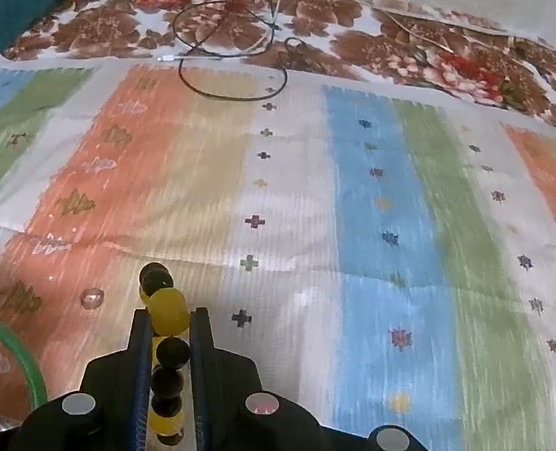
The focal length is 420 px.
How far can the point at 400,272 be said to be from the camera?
390 mm

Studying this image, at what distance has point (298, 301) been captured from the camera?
35.1cm

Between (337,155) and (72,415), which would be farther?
(337,155)

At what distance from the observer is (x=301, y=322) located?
33.8cm

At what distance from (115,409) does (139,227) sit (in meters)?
0.335

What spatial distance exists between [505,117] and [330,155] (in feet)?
1.393

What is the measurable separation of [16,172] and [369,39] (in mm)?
694

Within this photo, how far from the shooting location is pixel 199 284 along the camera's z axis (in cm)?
35.4

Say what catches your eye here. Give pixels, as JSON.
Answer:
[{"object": "black-and-yellow bead bracelet", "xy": [167, 311]}]

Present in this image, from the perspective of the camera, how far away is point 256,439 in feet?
0.244

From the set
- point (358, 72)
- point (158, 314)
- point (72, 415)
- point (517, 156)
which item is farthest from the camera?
point (358, 72)

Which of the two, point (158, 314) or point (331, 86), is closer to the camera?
point (158, 314)

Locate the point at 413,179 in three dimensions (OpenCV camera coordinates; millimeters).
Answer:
(171, -55, 504)

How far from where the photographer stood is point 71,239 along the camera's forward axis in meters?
0.367

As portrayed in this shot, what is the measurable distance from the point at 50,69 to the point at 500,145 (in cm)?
77.6

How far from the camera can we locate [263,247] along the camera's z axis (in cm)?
39.2

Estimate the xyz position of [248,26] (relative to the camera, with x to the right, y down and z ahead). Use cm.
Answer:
(-4.3, -39.7, 77.5)

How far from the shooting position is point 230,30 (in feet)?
2.493
